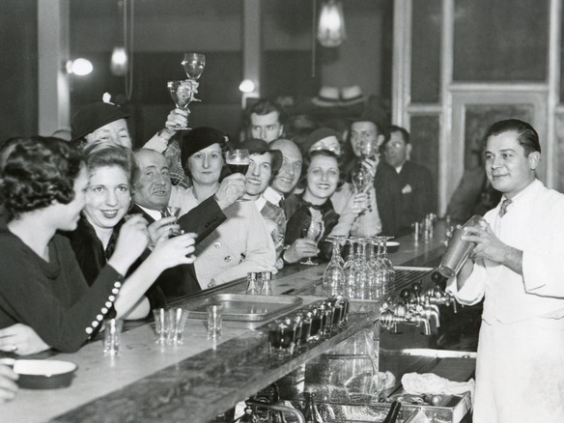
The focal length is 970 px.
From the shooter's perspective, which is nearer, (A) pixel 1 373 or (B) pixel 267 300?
(A) pixel 1 373

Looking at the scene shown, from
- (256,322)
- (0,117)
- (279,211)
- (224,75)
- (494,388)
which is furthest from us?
(224,75)

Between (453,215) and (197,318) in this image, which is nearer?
(197,318)

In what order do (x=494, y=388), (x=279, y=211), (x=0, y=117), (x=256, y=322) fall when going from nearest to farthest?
(x=256, y=322), (x=494, y=388), (x=279, y=211), (x=0, y=117)

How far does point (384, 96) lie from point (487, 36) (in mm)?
2271

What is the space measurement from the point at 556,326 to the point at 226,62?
8522 mm

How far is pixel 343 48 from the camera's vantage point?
41.2ft

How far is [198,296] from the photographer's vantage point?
378 centimetres

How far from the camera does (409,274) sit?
16.2 feet

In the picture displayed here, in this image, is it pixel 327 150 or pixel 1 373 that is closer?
pixel 1 373

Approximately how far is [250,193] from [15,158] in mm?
2796

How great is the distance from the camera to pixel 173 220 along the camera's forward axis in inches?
133

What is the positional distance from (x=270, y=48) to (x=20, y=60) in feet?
13.6

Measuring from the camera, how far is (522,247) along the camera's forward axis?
4.09 m

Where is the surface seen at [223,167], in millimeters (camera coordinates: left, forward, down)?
(305, 5064, -229)

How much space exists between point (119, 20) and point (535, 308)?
8284 millimetres

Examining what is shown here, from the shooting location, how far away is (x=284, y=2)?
40.4 feet

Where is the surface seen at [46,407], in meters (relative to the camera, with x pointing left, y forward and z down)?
(0.52, 2.15, 0.43)

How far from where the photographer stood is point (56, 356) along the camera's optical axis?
2.65 m

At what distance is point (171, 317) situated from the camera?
9.33 feet

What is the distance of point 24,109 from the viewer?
8821 mm

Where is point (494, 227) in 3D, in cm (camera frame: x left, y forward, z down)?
(-93, 427, 7)

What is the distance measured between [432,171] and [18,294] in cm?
814
